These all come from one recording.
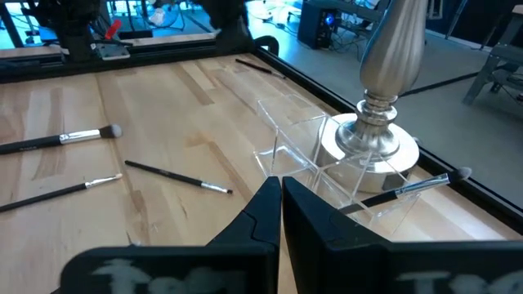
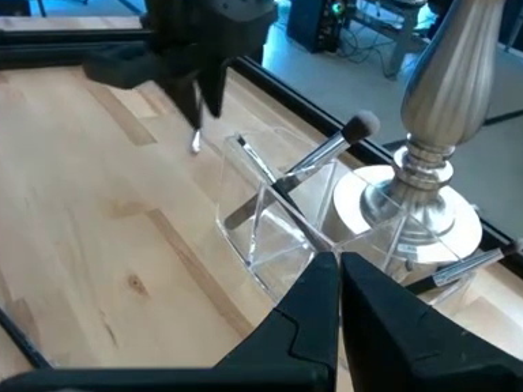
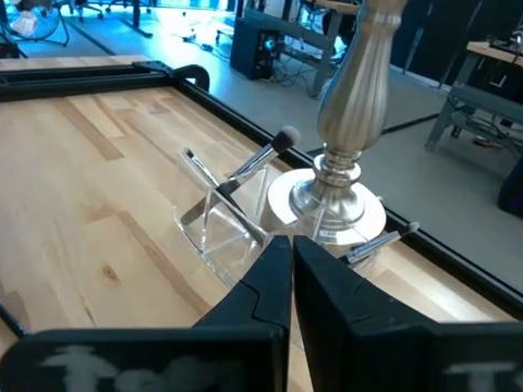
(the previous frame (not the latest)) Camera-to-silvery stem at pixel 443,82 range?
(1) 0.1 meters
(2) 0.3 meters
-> 2
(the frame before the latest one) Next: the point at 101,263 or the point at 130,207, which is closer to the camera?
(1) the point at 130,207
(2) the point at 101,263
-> 2
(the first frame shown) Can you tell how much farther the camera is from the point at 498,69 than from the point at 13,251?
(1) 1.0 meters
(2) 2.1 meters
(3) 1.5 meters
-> 2
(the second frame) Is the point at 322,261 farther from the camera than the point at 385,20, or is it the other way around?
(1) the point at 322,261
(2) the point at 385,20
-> 2
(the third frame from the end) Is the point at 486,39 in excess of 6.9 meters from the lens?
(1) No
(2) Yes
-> 1
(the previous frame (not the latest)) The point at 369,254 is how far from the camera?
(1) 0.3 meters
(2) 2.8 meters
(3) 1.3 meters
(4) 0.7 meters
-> 1
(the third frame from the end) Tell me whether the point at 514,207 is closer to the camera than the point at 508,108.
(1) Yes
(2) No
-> 1
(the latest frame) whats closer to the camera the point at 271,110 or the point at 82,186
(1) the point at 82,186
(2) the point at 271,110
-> 1
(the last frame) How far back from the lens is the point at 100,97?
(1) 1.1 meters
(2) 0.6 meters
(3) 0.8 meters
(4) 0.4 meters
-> 2
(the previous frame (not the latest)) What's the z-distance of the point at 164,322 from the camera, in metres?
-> 0.3 meters
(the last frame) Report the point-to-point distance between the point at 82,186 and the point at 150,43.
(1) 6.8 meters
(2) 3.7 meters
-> 2
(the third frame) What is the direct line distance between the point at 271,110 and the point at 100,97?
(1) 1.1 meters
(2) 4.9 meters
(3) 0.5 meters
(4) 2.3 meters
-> 4
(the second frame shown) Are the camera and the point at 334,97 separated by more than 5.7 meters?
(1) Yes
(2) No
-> 2
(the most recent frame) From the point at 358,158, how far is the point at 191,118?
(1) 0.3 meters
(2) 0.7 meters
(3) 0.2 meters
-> 1
